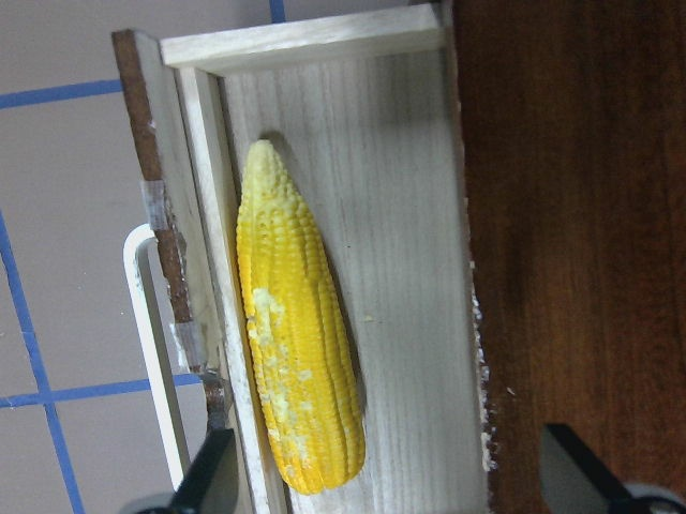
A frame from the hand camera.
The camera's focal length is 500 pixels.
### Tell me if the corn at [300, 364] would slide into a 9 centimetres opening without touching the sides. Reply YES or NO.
YES

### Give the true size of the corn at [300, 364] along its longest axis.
Approximately 19.3 centimetres

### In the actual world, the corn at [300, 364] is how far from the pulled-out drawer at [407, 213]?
Approximately 10.7 centimetres

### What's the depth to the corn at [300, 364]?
Approximately 25.7 centimetres

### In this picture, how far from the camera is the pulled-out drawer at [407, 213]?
Approximately 29.2 centimetres

